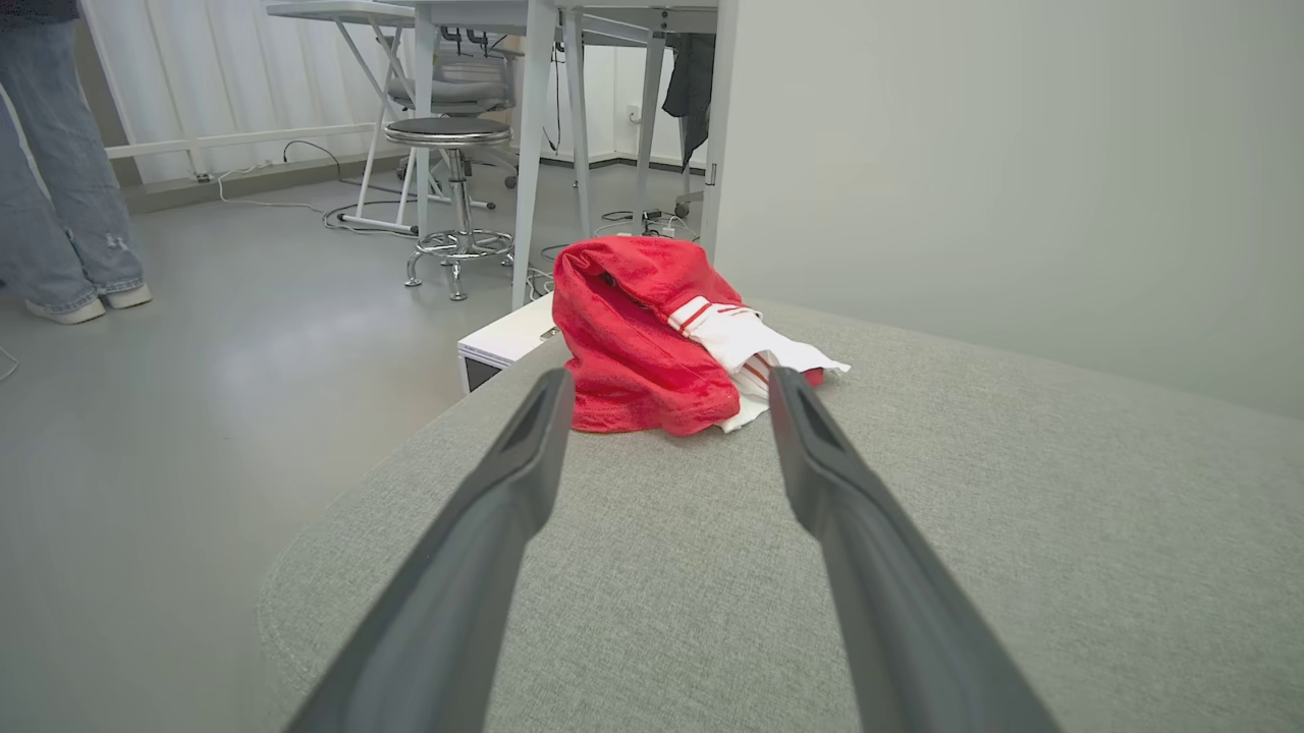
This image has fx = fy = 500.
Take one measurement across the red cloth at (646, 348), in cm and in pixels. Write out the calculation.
Physical size ≈ 14.6 cm
Endpoints: (644, 429), (649, 238)
Size in pixels = sqrt((649 - 644)^2 + (429 - 238)^2) = 191 px
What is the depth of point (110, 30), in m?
1.838
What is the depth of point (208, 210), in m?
2.314
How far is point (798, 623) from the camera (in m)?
0.233
